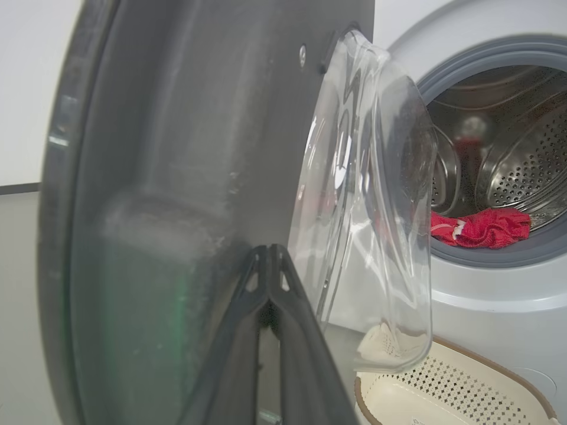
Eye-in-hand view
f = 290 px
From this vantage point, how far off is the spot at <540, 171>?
approx. 63.7 centimetres
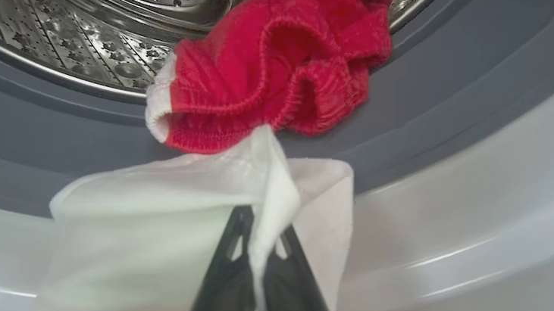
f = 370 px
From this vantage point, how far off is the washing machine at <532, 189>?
approx. 16.3 centimetres
